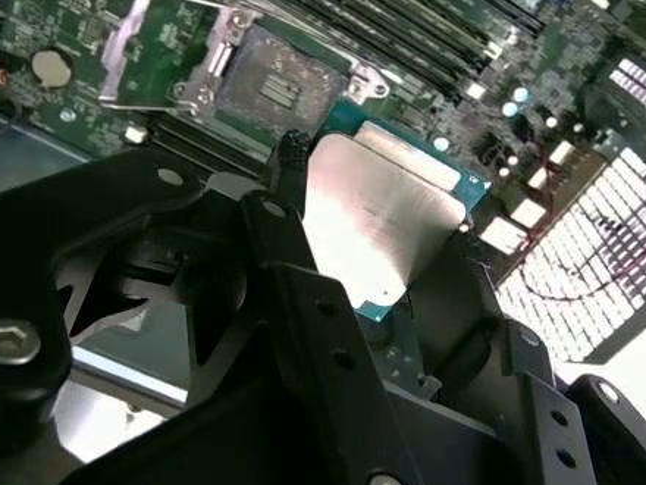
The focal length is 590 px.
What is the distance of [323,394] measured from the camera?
7.0 centimetres

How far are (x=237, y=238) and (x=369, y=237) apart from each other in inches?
2.12

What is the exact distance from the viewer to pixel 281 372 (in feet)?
0.257

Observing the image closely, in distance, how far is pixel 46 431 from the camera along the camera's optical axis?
0.216ft

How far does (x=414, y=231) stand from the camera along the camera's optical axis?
0.151 meters

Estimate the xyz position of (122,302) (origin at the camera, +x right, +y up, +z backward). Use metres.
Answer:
(-0.035, -0.010, -0.101)

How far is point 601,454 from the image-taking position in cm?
10.1

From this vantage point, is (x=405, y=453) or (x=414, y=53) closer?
(x=405, y=453)

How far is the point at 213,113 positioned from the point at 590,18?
0.205m

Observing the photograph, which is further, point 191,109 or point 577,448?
point 191,109

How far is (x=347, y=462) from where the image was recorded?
2.43 inches

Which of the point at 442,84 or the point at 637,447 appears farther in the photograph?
the point at 442,84

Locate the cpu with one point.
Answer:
(380, 209)

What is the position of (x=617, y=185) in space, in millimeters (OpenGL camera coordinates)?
(146, 28, -287)

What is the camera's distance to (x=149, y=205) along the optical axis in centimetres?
9.5

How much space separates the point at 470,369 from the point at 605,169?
0.223 metres

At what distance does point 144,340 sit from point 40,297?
200mm

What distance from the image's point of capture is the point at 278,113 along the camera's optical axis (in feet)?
1.073
